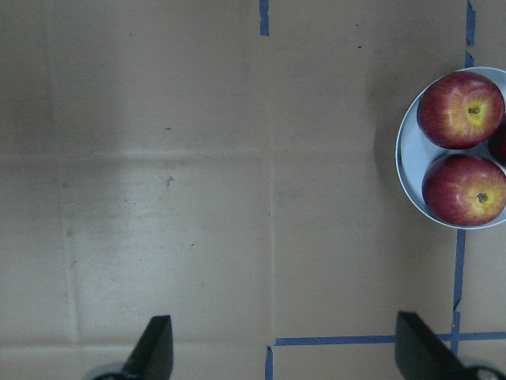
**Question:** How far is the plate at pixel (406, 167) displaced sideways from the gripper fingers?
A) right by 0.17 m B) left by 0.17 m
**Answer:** A

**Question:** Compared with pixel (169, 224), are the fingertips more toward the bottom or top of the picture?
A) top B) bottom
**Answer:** B

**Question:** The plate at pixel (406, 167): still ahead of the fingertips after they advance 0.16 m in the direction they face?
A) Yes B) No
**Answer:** A

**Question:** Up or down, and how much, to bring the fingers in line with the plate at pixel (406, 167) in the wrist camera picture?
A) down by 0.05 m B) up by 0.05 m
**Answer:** B

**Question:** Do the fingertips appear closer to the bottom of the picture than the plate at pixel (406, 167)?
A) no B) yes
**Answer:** B

